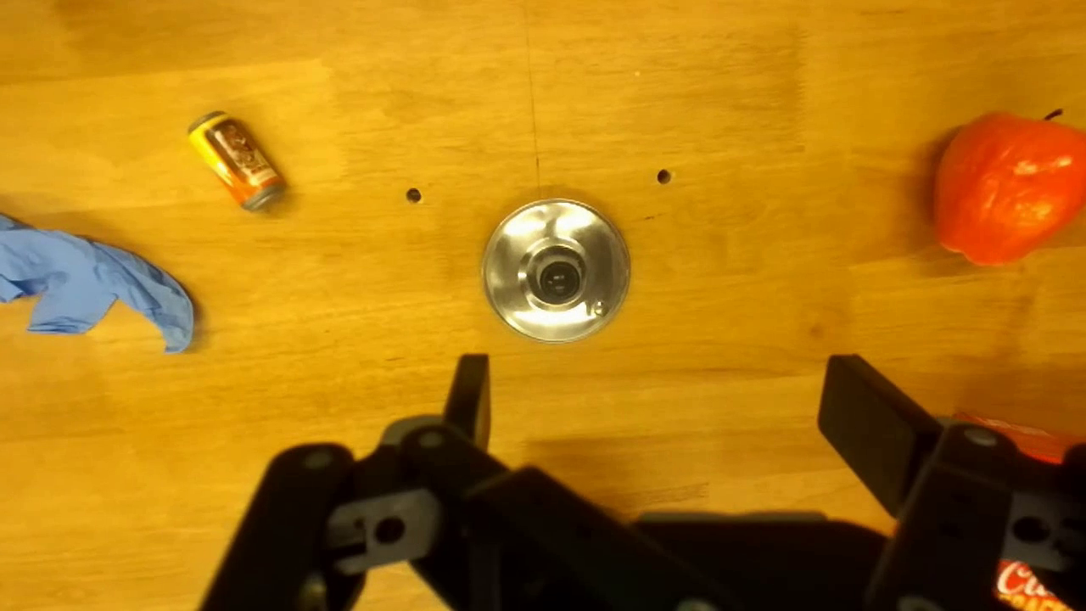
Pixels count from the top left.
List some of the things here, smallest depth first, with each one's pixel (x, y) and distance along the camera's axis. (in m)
1. red plastic apple: [1005, 183]; 0.340 m
2. yellow orange battery: [224, 144]; 0.361 m
3. round silver metal object: [554, 270]; 0.386 m
4. blue rubber glove: [78, 280]; 0.398 m

